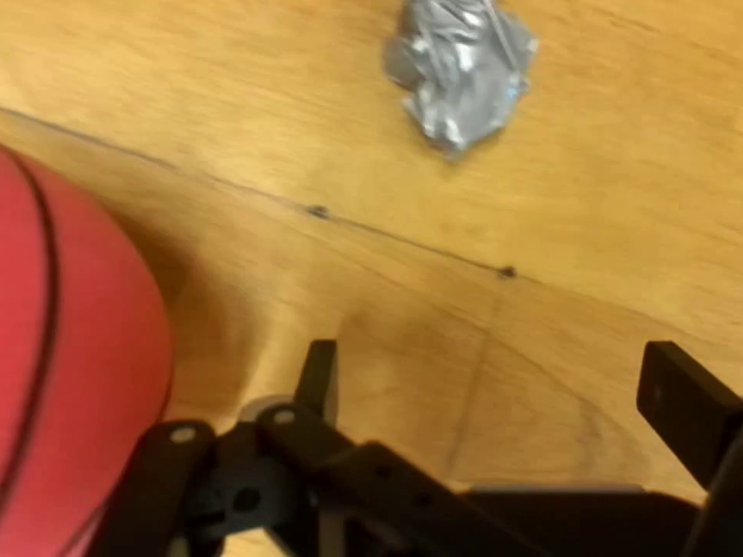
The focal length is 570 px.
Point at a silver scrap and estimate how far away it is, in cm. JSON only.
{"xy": [462, 49], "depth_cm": 17.1}
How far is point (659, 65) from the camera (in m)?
0.188
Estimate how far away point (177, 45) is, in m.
0.174
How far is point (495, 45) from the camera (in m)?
0.172
